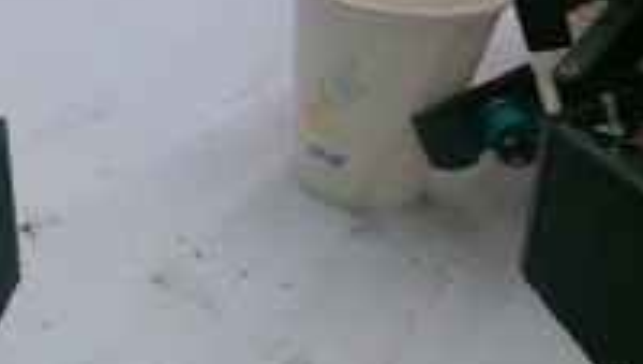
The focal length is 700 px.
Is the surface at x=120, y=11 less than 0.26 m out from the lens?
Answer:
no
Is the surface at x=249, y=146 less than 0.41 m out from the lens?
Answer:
yes
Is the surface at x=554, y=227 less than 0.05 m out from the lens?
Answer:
no
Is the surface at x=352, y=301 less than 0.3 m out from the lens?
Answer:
yes
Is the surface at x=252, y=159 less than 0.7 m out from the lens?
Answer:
yes
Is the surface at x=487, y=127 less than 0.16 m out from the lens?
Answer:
no
